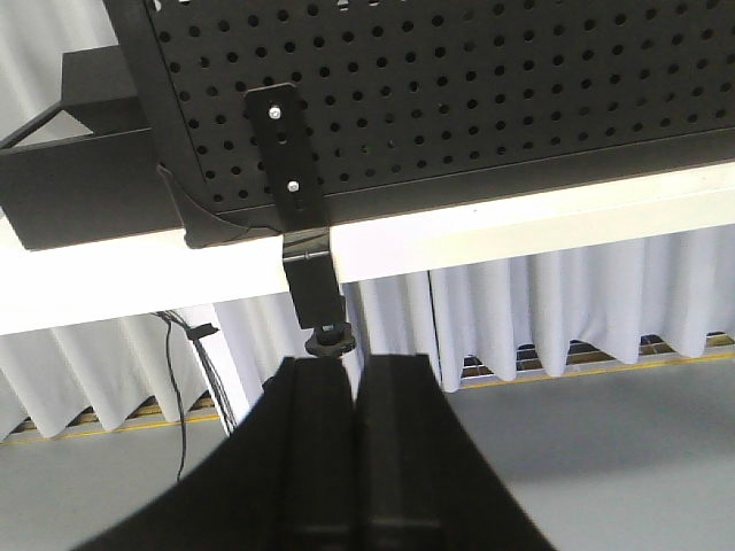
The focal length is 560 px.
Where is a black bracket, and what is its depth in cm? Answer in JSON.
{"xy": [273, 106], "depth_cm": 32.1}
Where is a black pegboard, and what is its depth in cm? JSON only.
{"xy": [417, 88], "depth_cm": 32.0}
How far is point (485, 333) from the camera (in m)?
1.318
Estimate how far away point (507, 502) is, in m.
0.070
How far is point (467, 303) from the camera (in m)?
1.291
